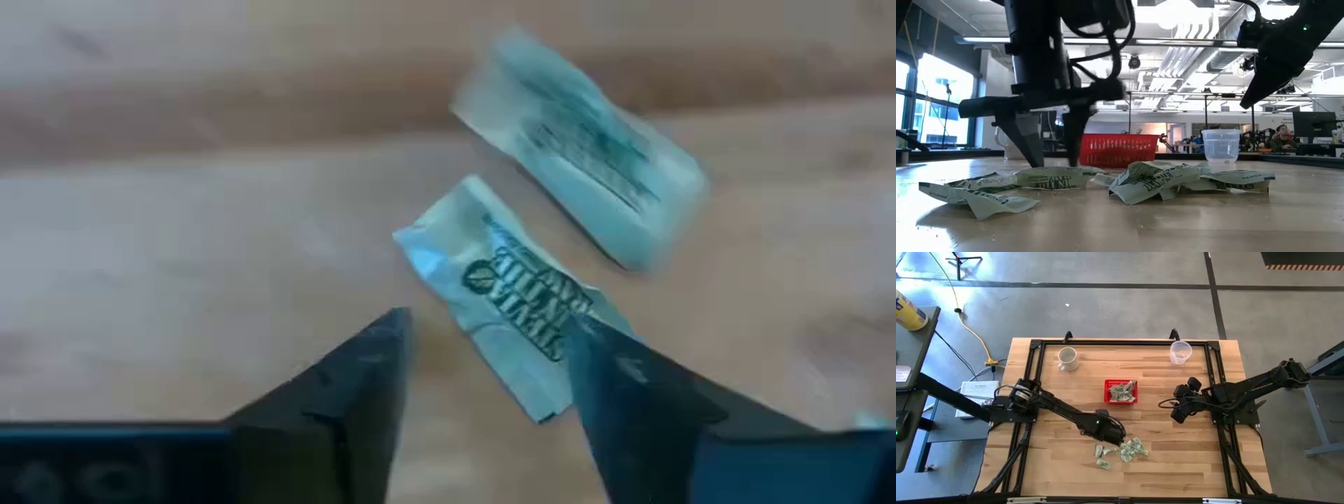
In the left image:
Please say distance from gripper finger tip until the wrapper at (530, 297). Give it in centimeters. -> 1.3cm
